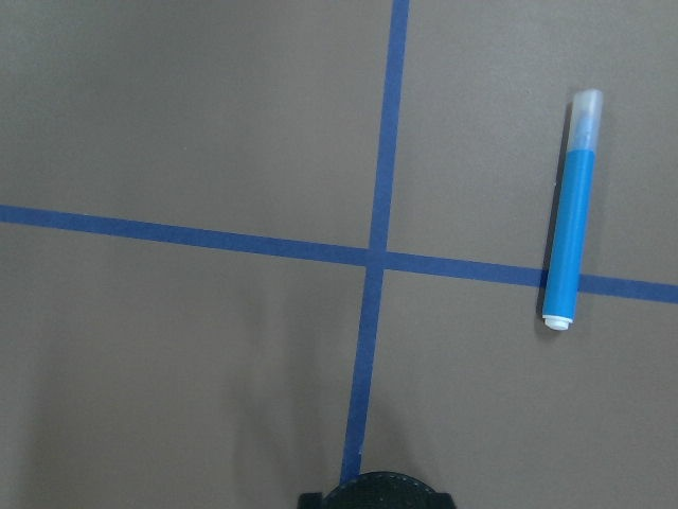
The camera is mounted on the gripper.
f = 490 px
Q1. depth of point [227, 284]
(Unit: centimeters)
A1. About 27.8 cm

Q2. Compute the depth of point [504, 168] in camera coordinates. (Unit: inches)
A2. About 11.0 in

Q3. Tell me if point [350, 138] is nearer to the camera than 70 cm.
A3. Yes

